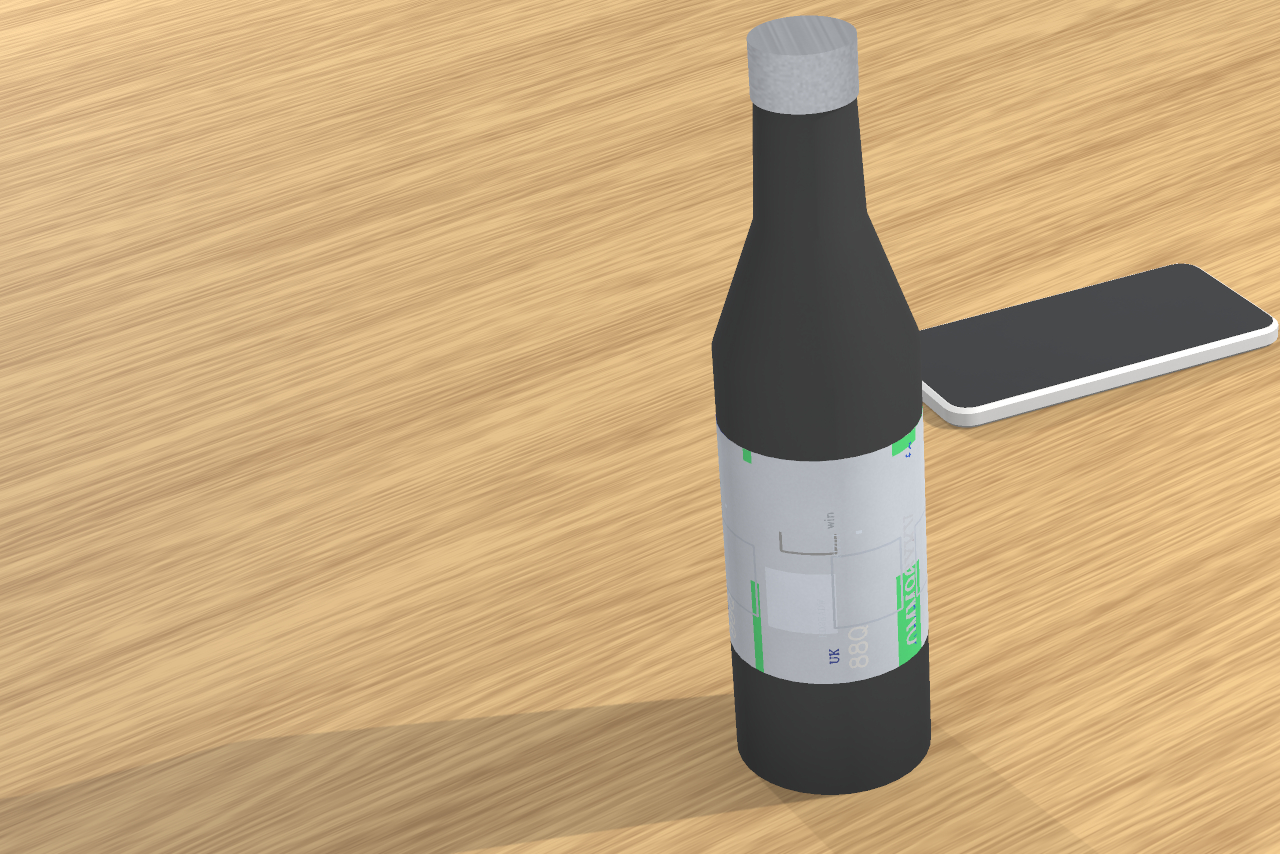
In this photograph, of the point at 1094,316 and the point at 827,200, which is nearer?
the point at 827,200

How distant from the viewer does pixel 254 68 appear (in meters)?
1.441

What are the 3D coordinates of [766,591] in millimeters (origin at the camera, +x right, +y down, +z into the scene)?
(37, 48, 842)

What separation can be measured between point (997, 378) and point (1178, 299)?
3.75 inches

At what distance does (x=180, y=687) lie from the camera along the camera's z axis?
3.105ft

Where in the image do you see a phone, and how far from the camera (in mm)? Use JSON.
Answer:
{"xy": [1085, 343], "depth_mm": 1099}

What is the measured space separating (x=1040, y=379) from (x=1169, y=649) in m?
0.176

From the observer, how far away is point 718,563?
0.991 m

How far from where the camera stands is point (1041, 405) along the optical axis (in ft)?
3.510

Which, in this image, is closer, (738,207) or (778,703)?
(778,703)

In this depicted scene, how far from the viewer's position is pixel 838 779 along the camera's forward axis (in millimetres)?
866

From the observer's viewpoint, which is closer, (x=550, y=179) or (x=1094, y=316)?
(x=1094, y=316)

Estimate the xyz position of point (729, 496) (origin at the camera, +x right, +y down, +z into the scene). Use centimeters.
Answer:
(2.6, 2.0, 84.0)

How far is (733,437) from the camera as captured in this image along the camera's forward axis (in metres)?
0.826

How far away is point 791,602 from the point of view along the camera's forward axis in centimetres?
83.9

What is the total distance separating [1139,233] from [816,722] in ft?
1.354

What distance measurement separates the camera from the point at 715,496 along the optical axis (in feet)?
3.386

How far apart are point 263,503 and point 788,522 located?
0.288 m
